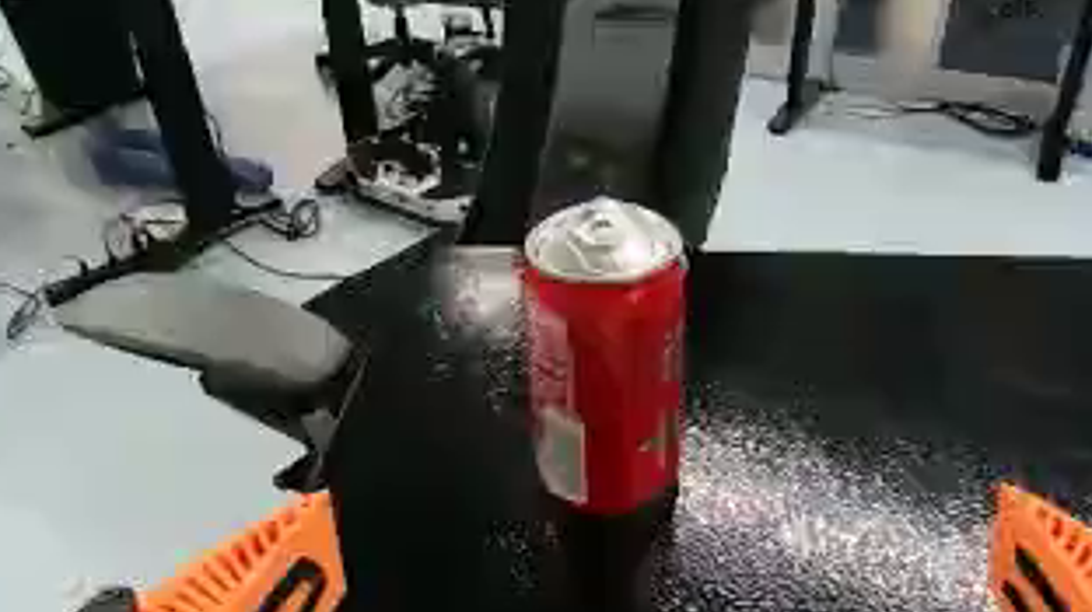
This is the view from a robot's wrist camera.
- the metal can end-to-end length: 0.115 m
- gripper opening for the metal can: 0.052 m
